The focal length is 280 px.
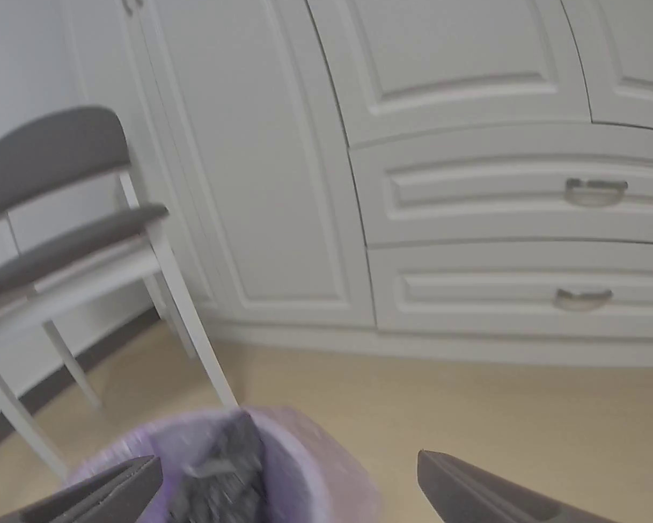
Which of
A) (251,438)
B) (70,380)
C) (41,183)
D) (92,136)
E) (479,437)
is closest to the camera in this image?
(251,438)

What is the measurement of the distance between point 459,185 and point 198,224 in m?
0.588

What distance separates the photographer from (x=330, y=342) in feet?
2.164

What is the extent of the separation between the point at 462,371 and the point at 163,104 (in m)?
0.903

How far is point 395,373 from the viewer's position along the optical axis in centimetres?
55.8

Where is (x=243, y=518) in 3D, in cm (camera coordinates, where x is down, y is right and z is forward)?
(18.7, -5.6, 14.3)

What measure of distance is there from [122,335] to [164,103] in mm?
881

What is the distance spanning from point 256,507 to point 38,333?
1052 millimetres

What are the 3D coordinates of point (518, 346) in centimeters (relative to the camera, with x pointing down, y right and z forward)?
(14.8, 38.4, 48.6)

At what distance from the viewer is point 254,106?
20.25 inches

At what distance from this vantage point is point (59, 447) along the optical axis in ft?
1.322

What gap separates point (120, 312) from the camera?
928mm

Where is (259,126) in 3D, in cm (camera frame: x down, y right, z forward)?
(-26.9, -12.2, 52.6)

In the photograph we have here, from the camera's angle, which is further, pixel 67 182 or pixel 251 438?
pixel 67 182

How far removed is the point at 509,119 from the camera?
1.247 feet

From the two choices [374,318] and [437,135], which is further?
[374,318]

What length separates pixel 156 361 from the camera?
2.530 feet

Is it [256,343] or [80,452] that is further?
[256,343]

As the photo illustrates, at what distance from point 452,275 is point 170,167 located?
0.686 metres

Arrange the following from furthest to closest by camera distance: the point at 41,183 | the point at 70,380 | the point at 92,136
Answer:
1. the point at 70,380
2. the point at 92,136
3. the point at 41,183

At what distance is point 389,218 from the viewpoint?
0.504m

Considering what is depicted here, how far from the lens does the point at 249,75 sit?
1.619 ft

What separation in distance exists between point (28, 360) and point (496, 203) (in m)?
1.339
